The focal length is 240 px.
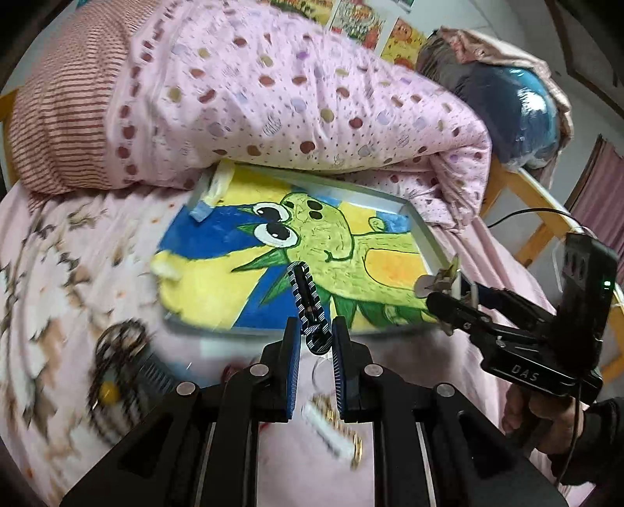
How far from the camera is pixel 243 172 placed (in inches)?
12.58

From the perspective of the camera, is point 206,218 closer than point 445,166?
Yes

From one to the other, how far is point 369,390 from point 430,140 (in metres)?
0.381

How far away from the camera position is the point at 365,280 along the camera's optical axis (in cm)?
28.9

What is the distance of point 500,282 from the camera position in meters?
0.347

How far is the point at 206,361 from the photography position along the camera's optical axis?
17.0cm

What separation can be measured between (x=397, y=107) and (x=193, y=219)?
30.7 centimetres

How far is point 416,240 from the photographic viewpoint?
0.385 meters

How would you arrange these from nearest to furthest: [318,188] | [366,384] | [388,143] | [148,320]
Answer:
[366,384] → [148,320] → [388,143] → [318,188]

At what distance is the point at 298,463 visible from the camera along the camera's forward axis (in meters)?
0.132

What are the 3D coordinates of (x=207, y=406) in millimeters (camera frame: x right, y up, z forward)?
(-32, -44, 58)

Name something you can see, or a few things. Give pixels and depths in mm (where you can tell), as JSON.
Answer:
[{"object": "yellow bead", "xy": [110, 392]}, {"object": "rolled pink spotted quilt", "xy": [292, 93], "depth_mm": 233}, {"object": "pink floral bed sheet", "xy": [58, 273]}, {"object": "shallow grey metal tray", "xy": [423, 241], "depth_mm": 372}, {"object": "black-and-white patterned hair clip", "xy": [308, 308], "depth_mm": 127}]

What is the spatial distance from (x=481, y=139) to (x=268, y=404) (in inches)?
20.29

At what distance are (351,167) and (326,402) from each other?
30.1 cm

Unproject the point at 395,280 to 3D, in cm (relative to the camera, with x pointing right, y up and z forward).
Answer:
(11.0, -2.3, 30.6)

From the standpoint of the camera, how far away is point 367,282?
0.288m

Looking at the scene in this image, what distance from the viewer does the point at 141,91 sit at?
0.511ft

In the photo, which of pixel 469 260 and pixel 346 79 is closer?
pixel 346 79
